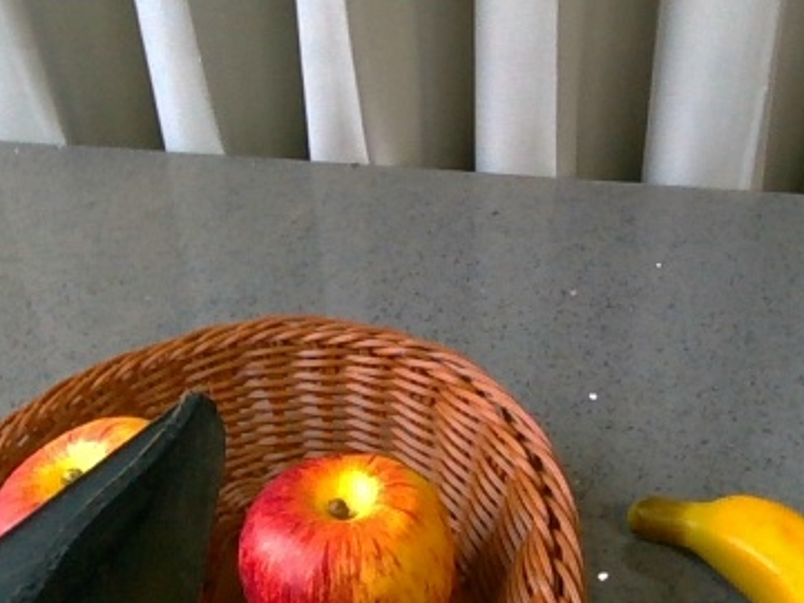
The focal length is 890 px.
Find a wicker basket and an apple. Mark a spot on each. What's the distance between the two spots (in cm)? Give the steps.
Wicker basket: at (304, 387), depth ~ 40.5 cm
Apple: at (345, 539), depth ~ 28.7 cm
Gap across the image ~ 4.8 cm
Depth gap = 40.5 - 28.7 = 11.8 cm
Total distance = sqrt(gap across the image**2 + depth gap**2) = sqrt(4.8**2 + 11.8**2) = 12.7 cm
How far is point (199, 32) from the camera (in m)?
0.651
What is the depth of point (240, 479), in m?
0.407
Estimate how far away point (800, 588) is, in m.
0.335
